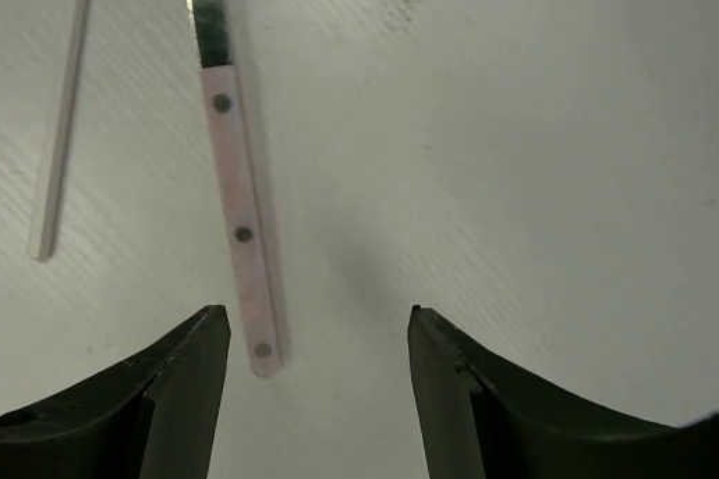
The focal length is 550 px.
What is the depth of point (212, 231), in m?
0.20
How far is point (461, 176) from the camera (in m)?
0.20
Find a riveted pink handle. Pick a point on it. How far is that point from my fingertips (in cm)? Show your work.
Where the fingertips would meet: pixel (315, 318), depth ≈ 14.9 cm
Riveted pink handle: pixel (240, 223), depth ≈ 20.2 cm
Ahead = object depth - fingertip depth = 20.2 - 14.9 = 5.3 cm
Right of the fingertips ≈ -2.8 cm
Down from the fingertips ≈ -2.7 cm
Straight-line distance = √(ahead² + right² + down²) = √(5.3² + (-2.8)² + (-2.7)²) = 6.6 cm
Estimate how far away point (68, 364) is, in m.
0.22
